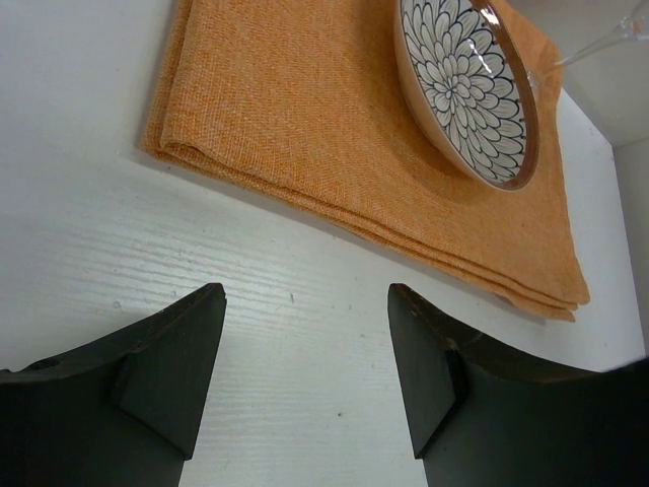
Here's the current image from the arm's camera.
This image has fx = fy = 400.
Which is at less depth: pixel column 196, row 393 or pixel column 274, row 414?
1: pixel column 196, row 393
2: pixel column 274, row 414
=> 1: pixel column 196, row 393
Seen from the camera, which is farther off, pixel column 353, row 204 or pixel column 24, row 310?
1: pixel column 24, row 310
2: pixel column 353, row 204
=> 2: pixel column 353, row 204
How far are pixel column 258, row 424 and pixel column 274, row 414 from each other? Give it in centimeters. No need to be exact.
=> 1 centimetre
